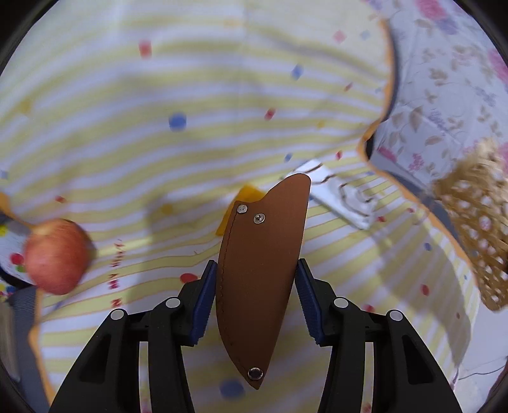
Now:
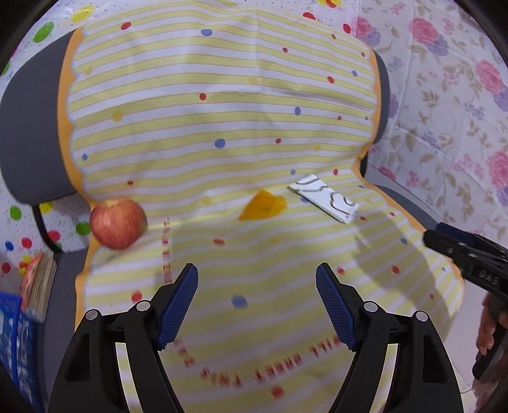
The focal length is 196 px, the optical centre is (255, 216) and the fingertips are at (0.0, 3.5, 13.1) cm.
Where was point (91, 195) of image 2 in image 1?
[26, 220]
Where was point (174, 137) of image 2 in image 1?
[102, 123]
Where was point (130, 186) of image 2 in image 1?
[61, 203]
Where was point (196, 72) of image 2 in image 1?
[136, 14]
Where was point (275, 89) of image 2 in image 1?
[265, 39]
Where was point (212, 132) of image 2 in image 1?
[162, 106]
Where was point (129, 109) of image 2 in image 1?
[39, 93]
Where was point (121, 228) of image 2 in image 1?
[61, 262]
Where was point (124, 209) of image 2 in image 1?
[61, 236]
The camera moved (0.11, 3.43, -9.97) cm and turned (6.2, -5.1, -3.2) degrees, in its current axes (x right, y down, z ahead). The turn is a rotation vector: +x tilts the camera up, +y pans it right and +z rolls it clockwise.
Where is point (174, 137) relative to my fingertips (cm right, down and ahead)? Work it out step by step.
Same point in image 1: (102, 123)
Lens distortion: too large to triangulate
Depth ≈ 21.6 cm
Right of the camera ≈ -10.2 cm
Down from the camera ≈ -9.9 cm
From the fingertips = (right, down, depth) − fingertips = (-10.2, -9.9, 21.6) − (0.0, 3.5, 13.1) = (-10.2, -13.4, 8.5) cm
Between the fingers? no
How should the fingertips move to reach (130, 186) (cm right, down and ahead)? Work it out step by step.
Same point in image 1: (61, 203)
Lens distortion: too large to triangulate
Depth ≈ 23.3 cm
Right of the camera ≈ -17.7 cm
Down from the camera ≈ -4.3 cm
From the fingertips = (right, down, depth) − fingertips = (-17.7, -4.3, 23.3) − (0.0, 3.5, 13.1) = (-17.7, -7.8, 10.2) cm
Between the fingers? no
